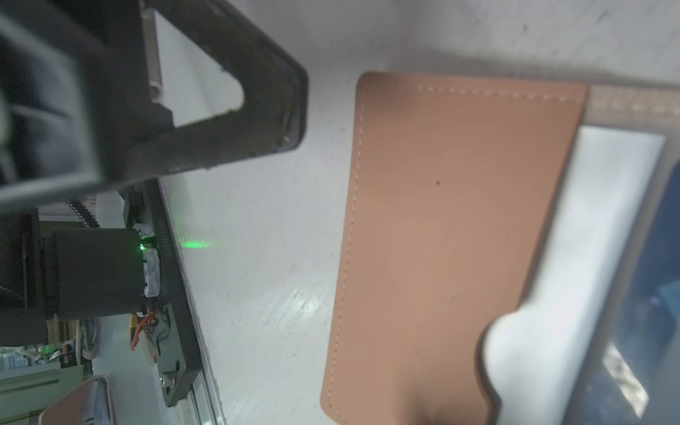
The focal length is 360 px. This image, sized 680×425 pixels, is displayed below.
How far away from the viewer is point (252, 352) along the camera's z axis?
0.172 metres

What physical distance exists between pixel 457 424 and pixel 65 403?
610mm

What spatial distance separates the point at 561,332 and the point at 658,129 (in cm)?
3.8

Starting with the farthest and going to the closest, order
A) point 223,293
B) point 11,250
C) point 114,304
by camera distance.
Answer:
point 114,304 > point 11,250 > point 223,293

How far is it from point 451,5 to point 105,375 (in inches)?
22.78

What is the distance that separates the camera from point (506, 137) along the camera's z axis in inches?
3.01

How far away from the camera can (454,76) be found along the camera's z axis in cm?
8.7

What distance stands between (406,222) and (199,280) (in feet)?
0.551

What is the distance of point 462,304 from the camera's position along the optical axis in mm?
84

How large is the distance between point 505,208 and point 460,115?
23 mm

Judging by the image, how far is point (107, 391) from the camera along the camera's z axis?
47.2 cm

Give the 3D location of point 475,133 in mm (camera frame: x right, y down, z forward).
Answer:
(31, -16, 82)

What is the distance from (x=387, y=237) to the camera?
10.2 cm

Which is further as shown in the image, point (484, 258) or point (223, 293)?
point (223, 293)

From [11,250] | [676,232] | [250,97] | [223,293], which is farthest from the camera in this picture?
[11,250]

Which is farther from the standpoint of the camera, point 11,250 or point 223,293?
point 11,250

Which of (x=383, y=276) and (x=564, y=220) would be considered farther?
(x=383, y=276)

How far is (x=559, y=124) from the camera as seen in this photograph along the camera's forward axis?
69mm

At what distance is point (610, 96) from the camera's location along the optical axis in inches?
2.53

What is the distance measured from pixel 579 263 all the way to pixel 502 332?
21mm

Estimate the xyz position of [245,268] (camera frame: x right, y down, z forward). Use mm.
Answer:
(-44, 26, 177)

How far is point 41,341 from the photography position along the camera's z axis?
238mm

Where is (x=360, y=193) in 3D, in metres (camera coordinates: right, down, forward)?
(0.007, -0.005, 0.111)
